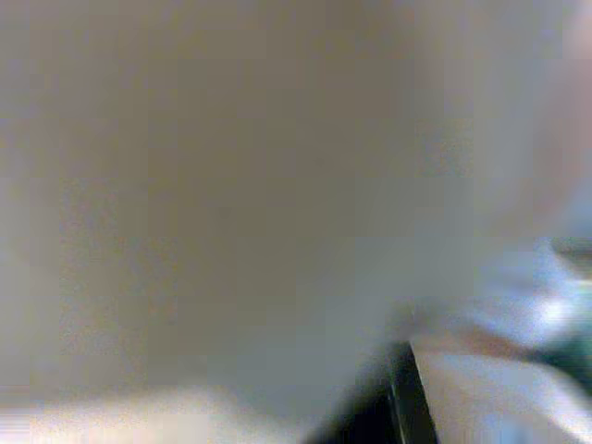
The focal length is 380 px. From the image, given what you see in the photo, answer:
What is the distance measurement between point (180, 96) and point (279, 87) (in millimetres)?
24

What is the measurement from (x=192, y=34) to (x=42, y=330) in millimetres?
79

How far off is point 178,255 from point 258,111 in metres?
0.04

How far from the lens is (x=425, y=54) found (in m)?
0.10

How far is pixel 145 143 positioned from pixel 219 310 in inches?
1.74

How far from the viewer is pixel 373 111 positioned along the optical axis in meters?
0.10

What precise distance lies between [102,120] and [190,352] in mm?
59

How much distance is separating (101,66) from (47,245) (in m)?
0.04

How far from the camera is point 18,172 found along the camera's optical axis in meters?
0.09

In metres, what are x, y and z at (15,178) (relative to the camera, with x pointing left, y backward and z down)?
(0.066, -0.087, -0.010)

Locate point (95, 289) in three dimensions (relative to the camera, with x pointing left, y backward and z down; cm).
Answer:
(4.8, -9.0, 1.6)

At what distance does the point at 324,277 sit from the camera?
9.6cm

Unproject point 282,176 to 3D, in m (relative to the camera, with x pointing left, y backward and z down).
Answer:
(0.004, -0.095, -0.011)

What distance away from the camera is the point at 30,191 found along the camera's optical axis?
8.8cm

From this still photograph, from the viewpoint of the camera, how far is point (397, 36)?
98 mm

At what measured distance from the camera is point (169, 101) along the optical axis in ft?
0.30

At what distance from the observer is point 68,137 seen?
0.09m

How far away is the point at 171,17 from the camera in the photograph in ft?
0.29
